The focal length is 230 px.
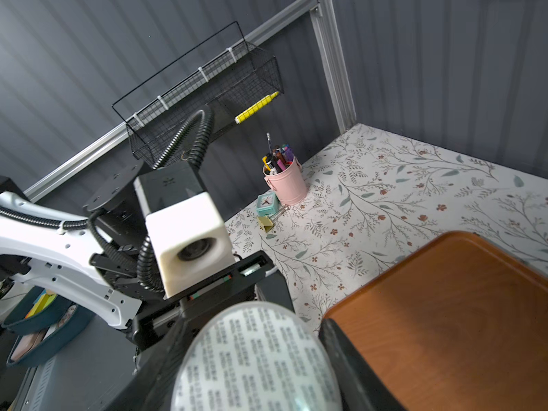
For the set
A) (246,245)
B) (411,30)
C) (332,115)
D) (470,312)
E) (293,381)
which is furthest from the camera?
(332,115)

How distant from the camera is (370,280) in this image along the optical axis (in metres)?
0.448

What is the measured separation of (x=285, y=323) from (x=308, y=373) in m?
0.016

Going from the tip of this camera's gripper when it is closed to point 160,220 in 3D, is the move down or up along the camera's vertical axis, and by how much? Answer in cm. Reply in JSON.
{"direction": "up", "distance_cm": 4.3}

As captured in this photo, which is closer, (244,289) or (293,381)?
(293,381)

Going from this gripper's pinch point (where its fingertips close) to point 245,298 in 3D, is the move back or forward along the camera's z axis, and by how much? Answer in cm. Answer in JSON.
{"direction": "forward", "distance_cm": 6.2}

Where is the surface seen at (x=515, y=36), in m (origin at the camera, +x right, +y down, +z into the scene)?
(0.363, -0.238, 0.370)

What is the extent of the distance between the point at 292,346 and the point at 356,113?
0.845 m

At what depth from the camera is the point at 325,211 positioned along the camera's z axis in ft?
1.984

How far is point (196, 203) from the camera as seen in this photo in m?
0.098

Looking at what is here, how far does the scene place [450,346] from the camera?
340 mm

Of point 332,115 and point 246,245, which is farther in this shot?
point 332,115

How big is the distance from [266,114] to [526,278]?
638mm

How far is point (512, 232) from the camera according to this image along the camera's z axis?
0.402 meters

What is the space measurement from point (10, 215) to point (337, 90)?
809mm

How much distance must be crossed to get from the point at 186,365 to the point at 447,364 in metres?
0.393

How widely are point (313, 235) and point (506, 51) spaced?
44.4cm

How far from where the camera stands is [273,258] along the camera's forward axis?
578mm

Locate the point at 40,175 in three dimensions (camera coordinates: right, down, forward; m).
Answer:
(-0.585, -0.071, 0.534)

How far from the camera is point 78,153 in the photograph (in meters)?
0.546

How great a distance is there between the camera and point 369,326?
1.297 feet

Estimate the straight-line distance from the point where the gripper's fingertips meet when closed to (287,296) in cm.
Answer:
5.8

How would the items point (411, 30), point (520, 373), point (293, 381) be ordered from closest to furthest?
point (293, 381) < point (520, 373) < point (411, 30)

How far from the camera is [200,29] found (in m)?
0.540

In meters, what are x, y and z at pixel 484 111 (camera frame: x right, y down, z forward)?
(0.401, -0.168, 0.467)

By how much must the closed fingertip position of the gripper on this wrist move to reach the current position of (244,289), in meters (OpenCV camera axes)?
(-0.015, 0.003, 0.059)

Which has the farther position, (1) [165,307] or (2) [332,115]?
(2) [332,115]
